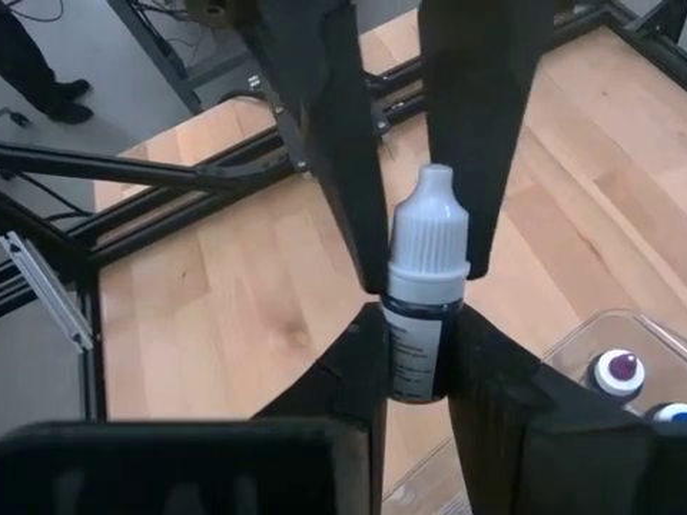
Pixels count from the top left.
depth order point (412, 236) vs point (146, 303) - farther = point (146, 303)
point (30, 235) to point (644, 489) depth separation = 49 cm
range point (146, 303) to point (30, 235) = 14 cm
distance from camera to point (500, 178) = 10 cm
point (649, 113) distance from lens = 47 cm
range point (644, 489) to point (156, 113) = 241 cm
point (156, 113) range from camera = 217 cm
